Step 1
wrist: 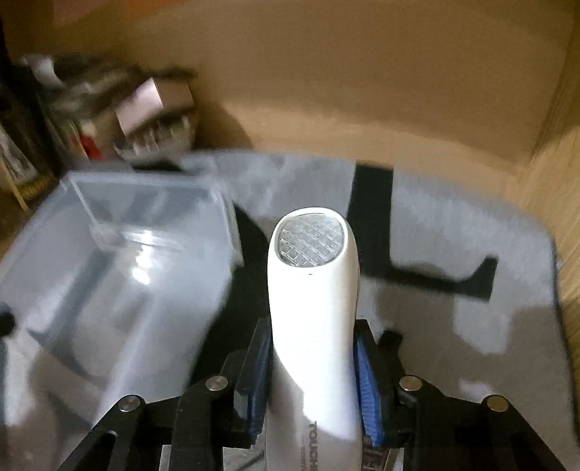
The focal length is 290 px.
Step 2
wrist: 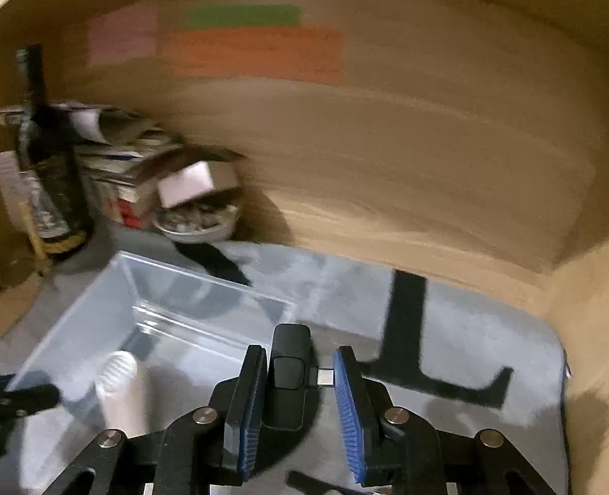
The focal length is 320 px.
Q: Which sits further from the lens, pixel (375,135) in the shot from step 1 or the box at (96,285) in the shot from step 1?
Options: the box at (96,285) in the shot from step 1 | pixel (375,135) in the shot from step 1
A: pixel (375,135) in the shot from step 1
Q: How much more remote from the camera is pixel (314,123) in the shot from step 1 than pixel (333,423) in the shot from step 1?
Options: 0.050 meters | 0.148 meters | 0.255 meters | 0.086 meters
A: 0.255 meters
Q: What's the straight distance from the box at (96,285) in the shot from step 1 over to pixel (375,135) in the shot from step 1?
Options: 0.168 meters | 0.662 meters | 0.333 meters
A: 0.333 meters
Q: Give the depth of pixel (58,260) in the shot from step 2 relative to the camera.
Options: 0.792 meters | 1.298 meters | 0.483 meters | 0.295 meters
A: 0.295 meters
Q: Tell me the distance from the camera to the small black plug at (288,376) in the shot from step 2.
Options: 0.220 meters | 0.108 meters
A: 0.108 meters
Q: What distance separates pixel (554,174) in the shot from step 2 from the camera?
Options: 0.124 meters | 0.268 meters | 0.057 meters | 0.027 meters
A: 0.268 meters
